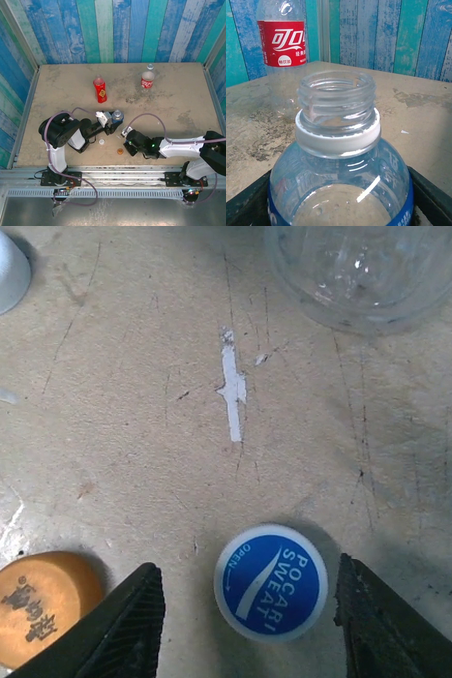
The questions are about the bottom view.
How wide should I open the fingers to get around the blue cap seen at (x=270, y=582) in centimeters? Tell me briefly.
=> I'd say 2.9 cm.
